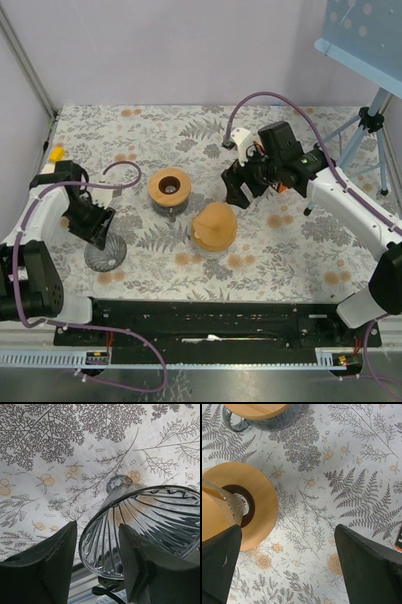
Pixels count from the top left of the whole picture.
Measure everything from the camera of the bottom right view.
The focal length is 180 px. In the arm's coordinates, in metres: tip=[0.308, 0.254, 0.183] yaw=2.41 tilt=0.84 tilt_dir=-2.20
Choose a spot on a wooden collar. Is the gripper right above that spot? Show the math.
Wooden collar: at (260, 499)
Where the gripper would land: (300, 512)
Gap right in the picture ≈ -0.045 m
Gap up in the picture ≈ 0.024 m
Picture right, in the arm's axes = (cos(yaw), sin(yaw)) = (cos(2.41), sin(2.41)) = (-0.744, 0.668)
Picture up, in the arm's axes = (-sin(yaw), cos(yaw)) = (-0.668, -0.744)
Move = gap right × picture right + gap up × picture up = -0.045 × (-0.744, 0.668) + 0.024 × (-0.668, -0.744) = (0.017, -0.048) m
New position = tip + move = (0.308, 0.254) + (0.017, -0.048) = (0.325, 0.206) m
Distance to move = √(0.017² + (-0.048)²) = 0.051 m
Lined up (within 0.02 m)? 0.051 ≥ 0.02, so no
